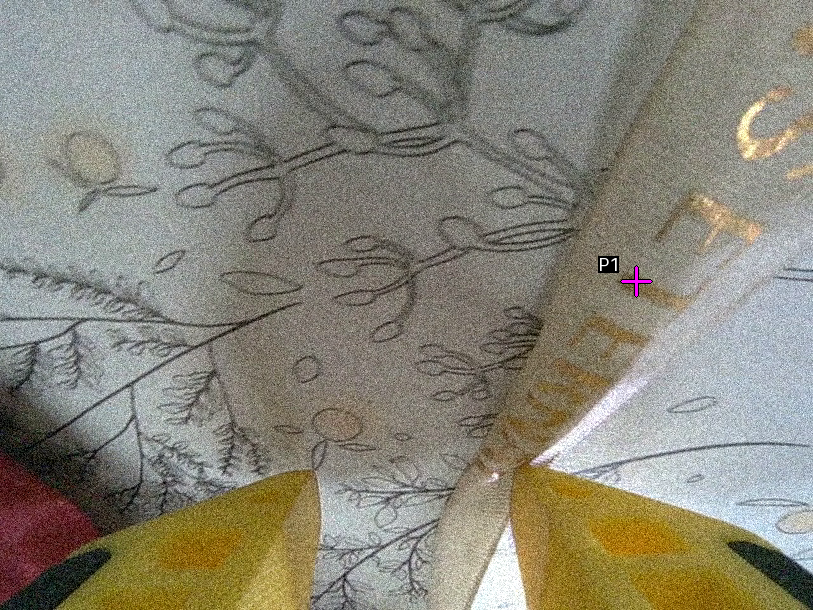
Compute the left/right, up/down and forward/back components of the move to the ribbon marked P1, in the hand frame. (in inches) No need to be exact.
right by 1 inch; up by 2 inches; back by 0 inches
